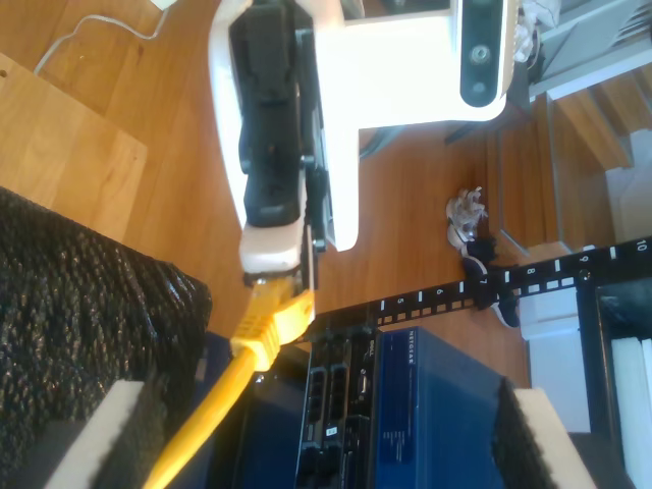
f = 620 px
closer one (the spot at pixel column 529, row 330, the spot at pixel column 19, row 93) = The spot at pixel column 19, row 93
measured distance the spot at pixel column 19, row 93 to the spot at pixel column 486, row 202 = 2.9 metres
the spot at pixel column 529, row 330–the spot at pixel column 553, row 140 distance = 1.1 metres
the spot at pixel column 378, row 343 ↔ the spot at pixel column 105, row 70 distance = 1.5 metres
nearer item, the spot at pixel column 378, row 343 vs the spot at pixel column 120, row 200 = The spot at pixel column 378, row 343
